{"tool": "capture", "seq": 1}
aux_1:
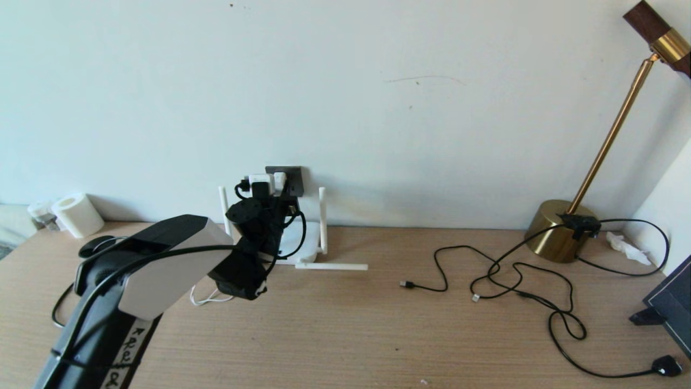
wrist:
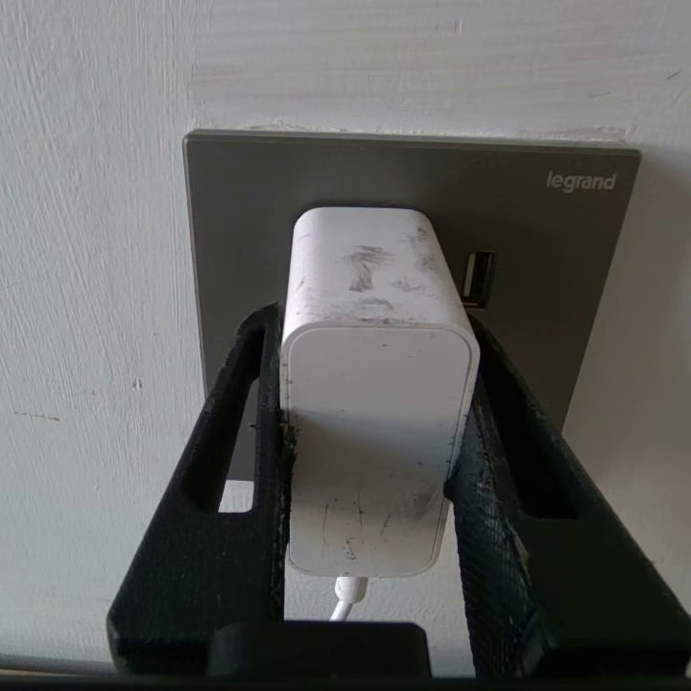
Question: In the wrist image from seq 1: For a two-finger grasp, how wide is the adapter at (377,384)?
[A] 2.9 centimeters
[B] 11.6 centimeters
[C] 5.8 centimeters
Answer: A

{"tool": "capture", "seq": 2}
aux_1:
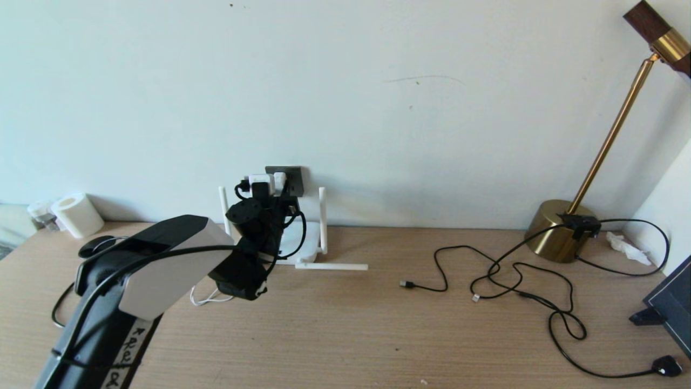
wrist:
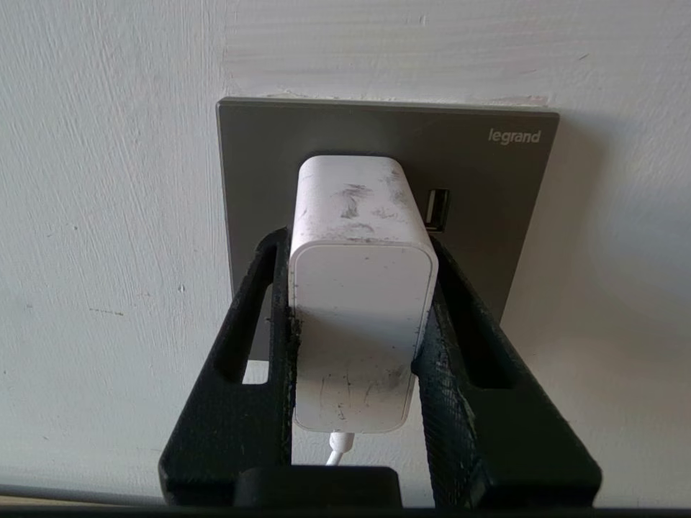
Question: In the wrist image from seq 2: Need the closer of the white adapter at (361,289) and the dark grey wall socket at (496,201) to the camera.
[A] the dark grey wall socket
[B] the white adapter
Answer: B

